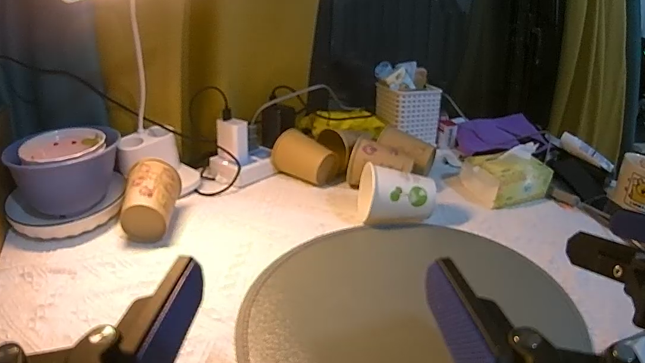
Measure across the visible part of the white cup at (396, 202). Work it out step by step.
Physical size: about 5.9 cm
Opposite edges: (394, 222), (400, 171)
Apparent size = sqrt((400 - 394)^2 + (222 - 171)^2) = 51 px
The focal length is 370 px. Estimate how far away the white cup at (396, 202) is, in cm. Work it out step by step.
Depth = focal length * physical size / apparent size = 370 * 5.9 / 51 = 42.8 cm
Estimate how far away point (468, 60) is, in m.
1.102
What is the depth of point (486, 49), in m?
1.129
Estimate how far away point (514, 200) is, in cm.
45.3
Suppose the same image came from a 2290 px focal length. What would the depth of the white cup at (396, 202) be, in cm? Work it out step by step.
Depth = focal length * physical size / apparent size = 2290 * 5.9 / 51 = 264.9 cm
